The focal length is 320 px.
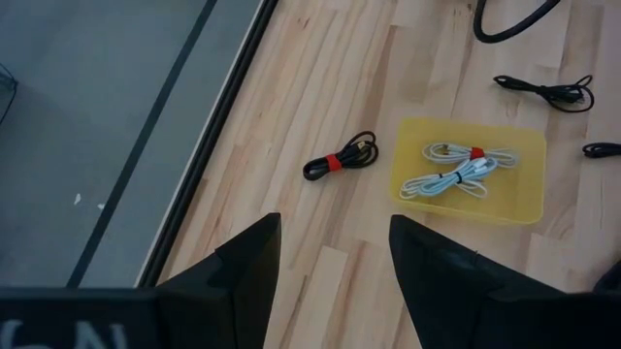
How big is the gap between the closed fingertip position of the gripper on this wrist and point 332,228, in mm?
395

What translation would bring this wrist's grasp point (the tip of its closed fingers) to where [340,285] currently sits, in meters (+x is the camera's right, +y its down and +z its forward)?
(0.031, 0.144, 0.362)

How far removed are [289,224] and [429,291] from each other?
44.4 centimetres

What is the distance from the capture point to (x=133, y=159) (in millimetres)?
1727

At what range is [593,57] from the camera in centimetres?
49.3

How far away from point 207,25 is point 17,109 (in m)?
1.38

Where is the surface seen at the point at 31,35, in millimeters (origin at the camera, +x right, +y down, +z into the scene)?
(-2006, -1014, 2223)

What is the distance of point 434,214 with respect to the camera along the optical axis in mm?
474

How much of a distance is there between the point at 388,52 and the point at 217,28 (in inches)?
64.44

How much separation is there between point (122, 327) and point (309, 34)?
0.66m

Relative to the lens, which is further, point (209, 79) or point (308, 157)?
point (209, 79)

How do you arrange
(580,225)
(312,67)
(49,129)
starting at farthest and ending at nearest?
1. (49,129)
2. (312,67)
3. (580,225)

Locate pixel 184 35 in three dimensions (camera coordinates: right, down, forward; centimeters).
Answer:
(-78.8, -87.6, 192.5)

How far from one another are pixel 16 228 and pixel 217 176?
1.94 meters

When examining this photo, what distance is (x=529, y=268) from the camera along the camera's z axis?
42.6 centimetres

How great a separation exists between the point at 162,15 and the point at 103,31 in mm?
443

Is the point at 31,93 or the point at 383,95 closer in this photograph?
the point at 383,95

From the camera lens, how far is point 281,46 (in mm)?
629

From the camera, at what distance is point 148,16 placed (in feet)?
6.69

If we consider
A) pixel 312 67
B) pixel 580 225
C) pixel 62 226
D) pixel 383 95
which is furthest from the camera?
pixel 62 226

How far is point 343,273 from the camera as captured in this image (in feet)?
1.56

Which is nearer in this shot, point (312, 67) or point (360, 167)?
point (360, 167)

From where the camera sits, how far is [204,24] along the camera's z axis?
6.293ft

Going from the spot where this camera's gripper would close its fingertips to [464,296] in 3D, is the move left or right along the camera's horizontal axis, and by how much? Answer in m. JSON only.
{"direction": "right", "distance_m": 0.022}

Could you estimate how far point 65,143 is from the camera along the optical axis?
73.49 inches

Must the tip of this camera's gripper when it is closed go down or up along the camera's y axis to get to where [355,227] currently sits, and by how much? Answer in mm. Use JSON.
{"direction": "down", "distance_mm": 59}

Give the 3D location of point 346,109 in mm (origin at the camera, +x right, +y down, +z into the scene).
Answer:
(61, -120, 555)
